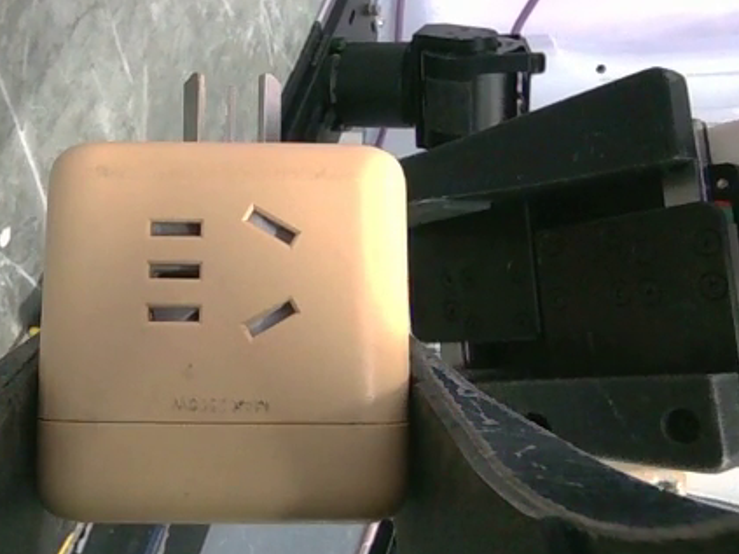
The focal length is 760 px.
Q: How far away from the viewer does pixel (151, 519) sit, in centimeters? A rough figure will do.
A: 11 centimeters
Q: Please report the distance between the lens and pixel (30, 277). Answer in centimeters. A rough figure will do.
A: 30 centimeters
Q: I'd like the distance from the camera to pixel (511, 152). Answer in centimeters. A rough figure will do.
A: 20 centimeters
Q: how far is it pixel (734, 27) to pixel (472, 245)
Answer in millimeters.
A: 685 millimeters
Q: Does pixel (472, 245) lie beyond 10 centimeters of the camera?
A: yes
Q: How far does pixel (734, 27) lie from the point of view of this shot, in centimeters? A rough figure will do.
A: 78 centimeters
